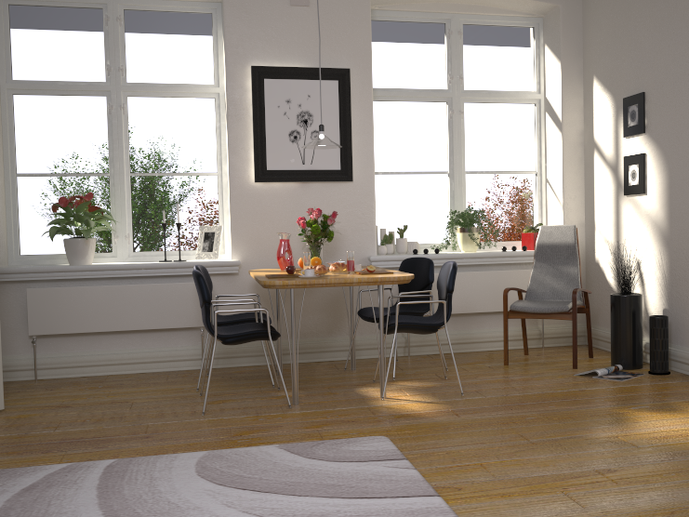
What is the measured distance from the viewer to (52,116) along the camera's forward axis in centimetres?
646

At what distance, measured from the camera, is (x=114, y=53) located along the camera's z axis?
21.2 feet

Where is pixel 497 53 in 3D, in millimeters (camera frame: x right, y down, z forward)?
(1318, -1764, 7010)

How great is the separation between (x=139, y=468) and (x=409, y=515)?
1.35 metres

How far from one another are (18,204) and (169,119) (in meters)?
1.28

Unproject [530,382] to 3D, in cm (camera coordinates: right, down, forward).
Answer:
(120, 81, 525)

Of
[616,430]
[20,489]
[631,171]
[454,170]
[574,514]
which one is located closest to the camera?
[574,514]

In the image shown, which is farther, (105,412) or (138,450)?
(105,412)

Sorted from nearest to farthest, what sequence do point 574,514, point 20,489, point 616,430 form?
point 574,514 < point 20,489 < point 616,430

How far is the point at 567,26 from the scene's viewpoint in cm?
668

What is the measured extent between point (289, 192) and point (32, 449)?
286 centimetres

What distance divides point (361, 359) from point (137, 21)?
3122 mm

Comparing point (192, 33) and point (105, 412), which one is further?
point (192, 33)

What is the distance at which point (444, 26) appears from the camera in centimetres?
692

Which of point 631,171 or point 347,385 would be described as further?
point 631,171

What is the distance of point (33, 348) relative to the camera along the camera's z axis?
6.04m

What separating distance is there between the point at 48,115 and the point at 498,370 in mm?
3855

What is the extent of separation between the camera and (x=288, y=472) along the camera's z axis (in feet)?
11.4

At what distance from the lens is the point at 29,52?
6414 mm

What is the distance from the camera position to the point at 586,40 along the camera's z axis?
6637mm

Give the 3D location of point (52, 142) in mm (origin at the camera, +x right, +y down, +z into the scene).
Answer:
(-2187, -871, 6460)

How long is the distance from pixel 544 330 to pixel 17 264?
13.5 ft

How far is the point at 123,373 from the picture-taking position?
6182mm
